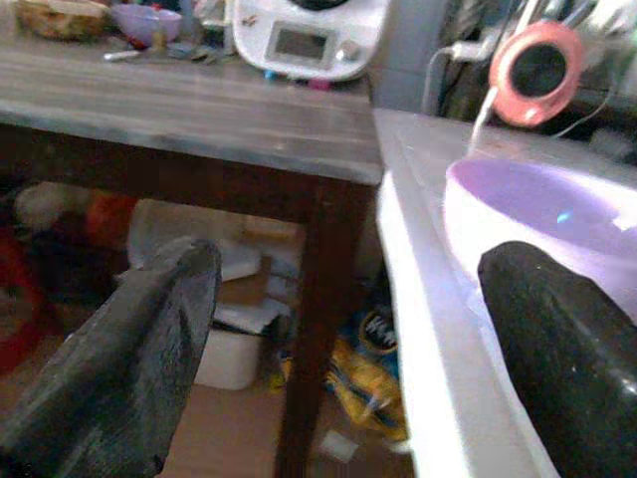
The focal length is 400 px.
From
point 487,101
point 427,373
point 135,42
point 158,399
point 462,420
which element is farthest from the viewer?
point 135,42

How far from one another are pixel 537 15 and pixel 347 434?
0.876m

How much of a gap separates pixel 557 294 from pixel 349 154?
38.3 cm

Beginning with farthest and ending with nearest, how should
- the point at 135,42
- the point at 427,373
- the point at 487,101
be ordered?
the point at 135,42, the point at 487,101, the point at 427,373

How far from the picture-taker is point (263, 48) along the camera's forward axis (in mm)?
728

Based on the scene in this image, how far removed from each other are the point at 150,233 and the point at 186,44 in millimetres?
424

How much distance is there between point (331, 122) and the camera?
1.779 ft

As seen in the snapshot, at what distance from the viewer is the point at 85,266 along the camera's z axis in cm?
101.9

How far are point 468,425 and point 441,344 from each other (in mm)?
44

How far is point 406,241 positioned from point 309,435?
538 mm

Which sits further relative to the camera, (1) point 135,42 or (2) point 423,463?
(1) point 135,42

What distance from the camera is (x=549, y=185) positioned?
28.9cm

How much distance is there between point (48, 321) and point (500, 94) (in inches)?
41.85

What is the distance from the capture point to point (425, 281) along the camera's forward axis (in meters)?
0.245

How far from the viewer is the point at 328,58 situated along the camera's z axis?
0.718 meters

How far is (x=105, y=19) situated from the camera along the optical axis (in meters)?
0.782

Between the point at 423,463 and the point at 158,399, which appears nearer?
the point at 158,399

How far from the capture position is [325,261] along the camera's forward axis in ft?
1.619

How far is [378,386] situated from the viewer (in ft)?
2.563

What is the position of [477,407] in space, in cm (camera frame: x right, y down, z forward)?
(6.7, 7.3, 16.6)

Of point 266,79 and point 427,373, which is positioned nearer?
point 427,373

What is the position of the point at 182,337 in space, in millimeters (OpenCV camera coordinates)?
(-25, 20, 76)

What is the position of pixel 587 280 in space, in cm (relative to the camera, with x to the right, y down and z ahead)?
(5.1, 0.9, 7.5)
